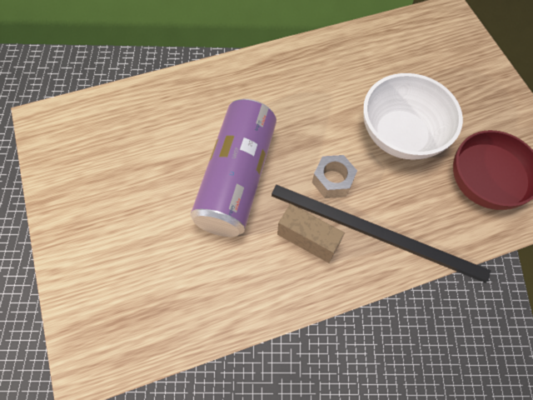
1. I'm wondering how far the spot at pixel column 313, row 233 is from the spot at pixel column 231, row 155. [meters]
0.11 meters.
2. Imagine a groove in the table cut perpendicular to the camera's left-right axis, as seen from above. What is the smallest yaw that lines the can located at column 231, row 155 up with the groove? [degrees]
12 deg.
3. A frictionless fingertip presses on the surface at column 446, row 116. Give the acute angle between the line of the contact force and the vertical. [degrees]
65 deg.
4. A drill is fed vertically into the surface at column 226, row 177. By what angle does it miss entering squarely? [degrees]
1 deg.
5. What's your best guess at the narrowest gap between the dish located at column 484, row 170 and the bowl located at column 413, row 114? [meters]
0.01 meters.
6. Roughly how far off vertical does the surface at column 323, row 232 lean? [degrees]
90 deg.
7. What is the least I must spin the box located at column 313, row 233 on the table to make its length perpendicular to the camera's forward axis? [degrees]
30 deg.
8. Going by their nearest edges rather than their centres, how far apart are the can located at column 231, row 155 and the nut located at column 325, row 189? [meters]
0.05 meters.
